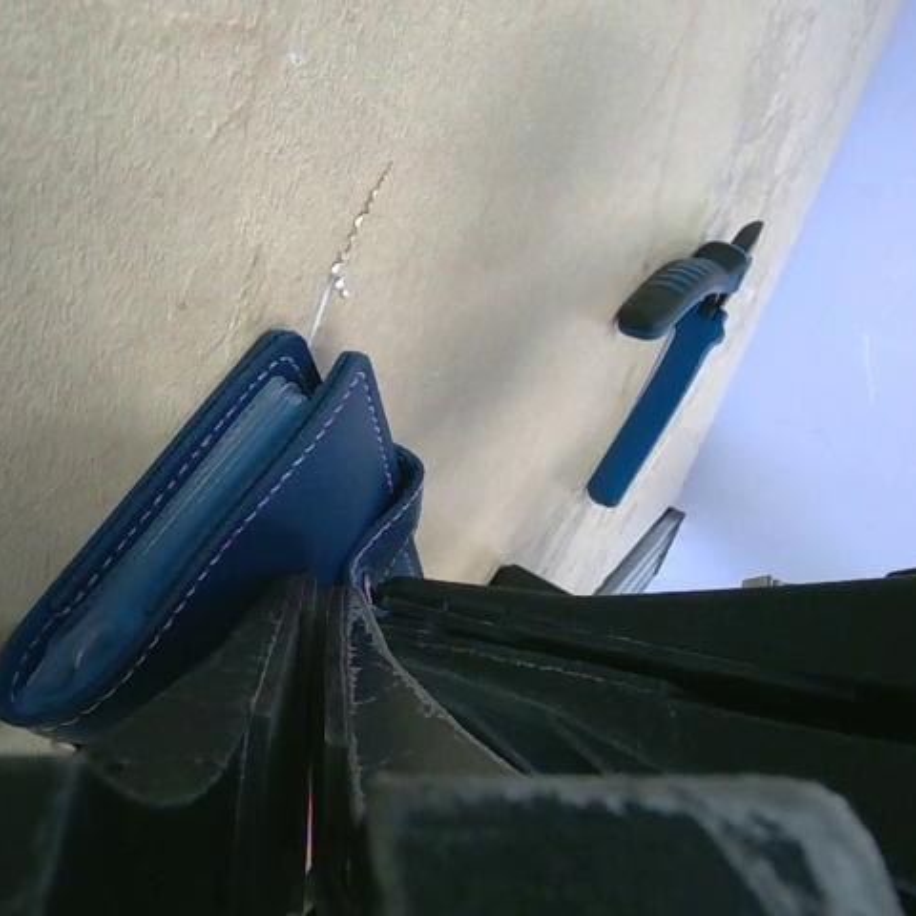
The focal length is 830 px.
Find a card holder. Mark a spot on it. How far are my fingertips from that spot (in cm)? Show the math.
Where the fingertips would meet: at (317, 597), depth ≈ 14.8 cm
Card holder: at (277, 495), depth ≈ 13.2 cm
Forward = object depth - fingertip depth = 13.2 - 14.8 = -1.6 cm
Right of the fingertips ≈ -0.6 cm
Down from the fingertips ≈ -1.9 cm
Total distance = sqrt(forward^2 + right^2 + down^2) = sqrt((-1.6)^2 + (-0.6)^2 + (-1.9)^2) = 2.6 cm
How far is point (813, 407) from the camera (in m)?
0.710
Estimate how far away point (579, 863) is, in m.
0.031
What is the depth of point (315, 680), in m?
0.103
